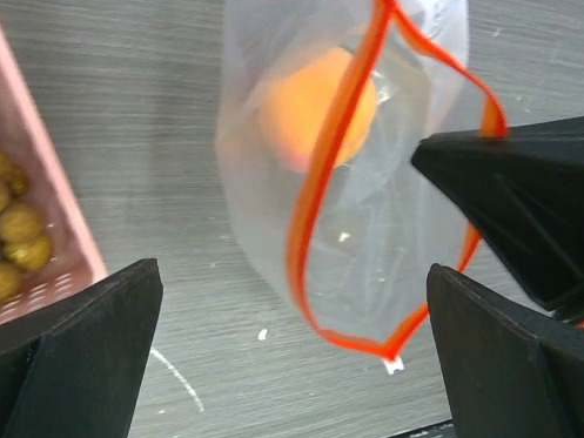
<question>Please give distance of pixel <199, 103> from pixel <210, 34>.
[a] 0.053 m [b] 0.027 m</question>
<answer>a</answer>
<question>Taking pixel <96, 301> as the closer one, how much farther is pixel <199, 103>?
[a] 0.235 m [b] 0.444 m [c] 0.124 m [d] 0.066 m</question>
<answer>a</answer>
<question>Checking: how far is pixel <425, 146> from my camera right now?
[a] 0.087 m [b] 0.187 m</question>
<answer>b</answer>
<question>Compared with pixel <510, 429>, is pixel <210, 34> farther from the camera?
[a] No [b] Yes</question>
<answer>b</answer>
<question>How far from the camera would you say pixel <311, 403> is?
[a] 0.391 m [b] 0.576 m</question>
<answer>a</answer>
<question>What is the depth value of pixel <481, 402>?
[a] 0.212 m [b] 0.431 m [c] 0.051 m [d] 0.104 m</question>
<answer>d</answer>
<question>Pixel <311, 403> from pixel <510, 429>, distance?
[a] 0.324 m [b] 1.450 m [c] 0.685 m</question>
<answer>a</answer>
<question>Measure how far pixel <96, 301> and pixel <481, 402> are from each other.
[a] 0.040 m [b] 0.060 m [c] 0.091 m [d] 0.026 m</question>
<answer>c</answer>
